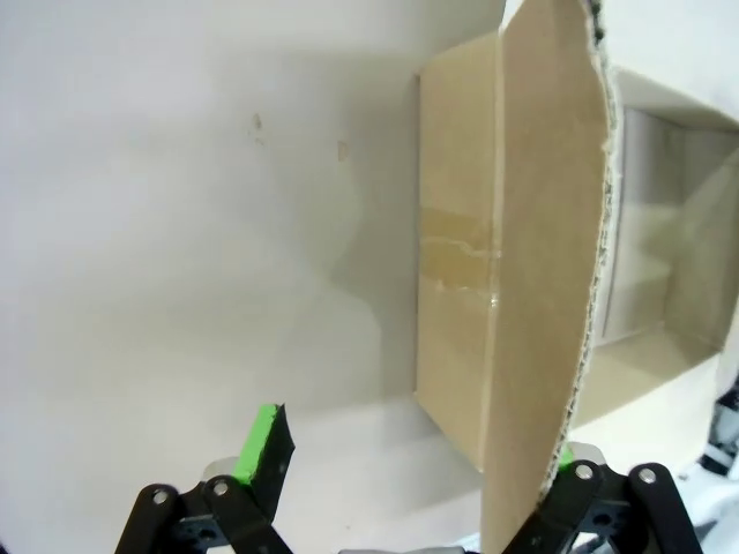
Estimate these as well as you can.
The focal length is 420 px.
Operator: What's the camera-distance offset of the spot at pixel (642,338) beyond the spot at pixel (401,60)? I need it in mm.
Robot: 143mm
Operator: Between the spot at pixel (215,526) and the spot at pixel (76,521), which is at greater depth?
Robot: The spot at pixel (76,521)
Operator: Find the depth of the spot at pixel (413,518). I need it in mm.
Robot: 375mm
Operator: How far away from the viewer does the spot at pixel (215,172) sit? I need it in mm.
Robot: 242mm
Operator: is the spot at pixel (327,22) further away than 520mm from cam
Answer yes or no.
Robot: No
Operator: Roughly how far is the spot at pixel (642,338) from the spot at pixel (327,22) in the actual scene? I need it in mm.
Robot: 444mm
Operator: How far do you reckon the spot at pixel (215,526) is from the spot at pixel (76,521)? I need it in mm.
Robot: 312mm
